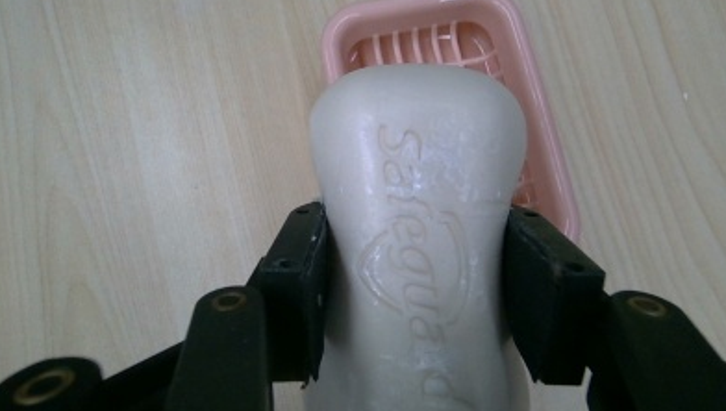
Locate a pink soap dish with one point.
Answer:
(536,119)

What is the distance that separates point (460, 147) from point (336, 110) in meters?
0.025

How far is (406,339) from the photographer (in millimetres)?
69

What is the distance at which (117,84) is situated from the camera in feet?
0.622

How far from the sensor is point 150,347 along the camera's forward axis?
0.175 m

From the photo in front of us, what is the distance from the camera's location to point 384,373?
0.069 metres

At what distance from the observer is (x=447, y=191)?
7.2cm

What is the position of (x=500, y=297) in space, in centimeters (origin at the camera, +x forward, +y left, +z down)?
(7.8, -2.7, 1.8)

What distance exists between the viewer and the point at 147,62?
19.1 centimetres

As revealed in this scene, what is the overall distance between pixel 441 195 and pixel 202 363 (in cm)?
4.6

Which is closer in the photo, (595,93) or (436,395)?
(436,395)

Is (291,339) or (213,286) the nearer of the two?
(291,339)

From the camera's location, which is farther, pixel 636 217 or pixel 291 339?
pixel 636 217

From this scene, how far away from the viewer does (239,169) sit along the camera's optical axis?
185 millimetres

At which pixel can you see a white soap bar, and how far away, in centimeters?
(423, 221), 7.2 centimeters

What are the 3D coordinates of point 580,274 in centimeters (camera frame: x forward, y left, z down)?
(6.3, -3.5, 1.1)

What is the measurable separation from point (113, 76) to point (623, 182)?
24.8cm

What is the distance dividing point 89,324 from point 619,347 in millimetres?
198

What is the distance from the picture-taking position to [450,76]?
3.10 inches
